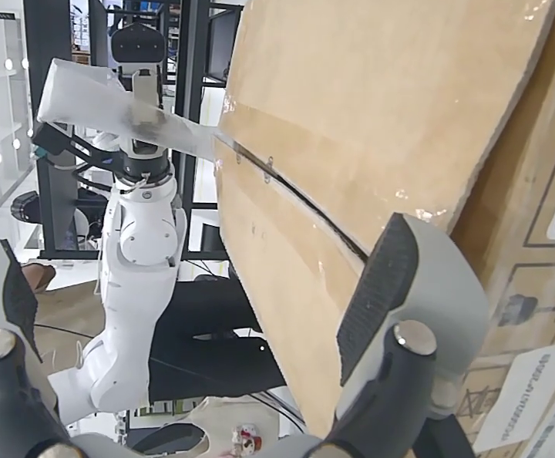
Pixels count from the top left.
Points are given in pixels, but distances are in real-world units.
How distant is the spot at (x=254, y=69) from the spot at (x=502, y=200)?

18.8cm.

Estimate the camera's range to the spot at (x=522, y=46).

9.9cm.

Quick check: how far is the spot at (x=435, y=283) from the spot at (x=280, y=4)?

23.2cm.

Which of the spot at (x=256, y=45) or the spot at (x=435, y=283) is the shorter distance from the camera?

The spot at (x=435, y=283).

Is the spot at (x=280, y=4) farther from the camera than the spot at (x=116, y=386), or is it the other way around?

The spot at (x=116, y=386).

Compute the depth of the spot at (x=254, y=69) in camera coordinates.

25.0cm.

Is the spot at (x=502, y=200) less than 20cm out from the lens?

Yep.

